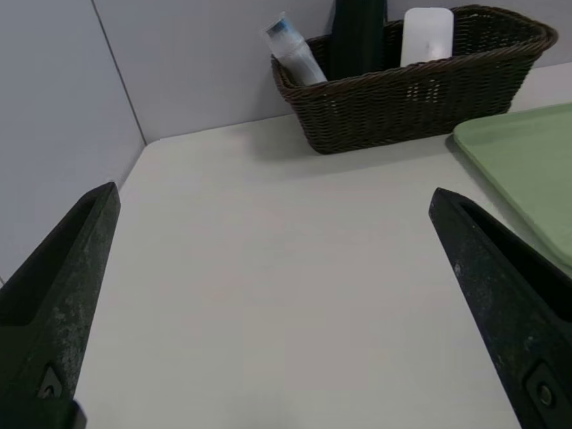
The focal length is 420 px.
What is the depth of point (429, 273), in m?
0.33
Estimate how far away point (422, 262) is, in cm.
33.8
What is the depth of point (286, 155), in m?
0.55
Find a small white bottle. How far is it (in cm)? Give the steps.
Pixel: (287, 44)
Endpoints: (282, 64), (307, 44)
Size in pixels = sqrt((307 - 282)^2 + (64 - 44)^2) = 32 px
Physical size ≈ 3.7 cm
Depth = focal length * physical size / size in pixels = 420 * 3.7 / 32 = 48.6 cm
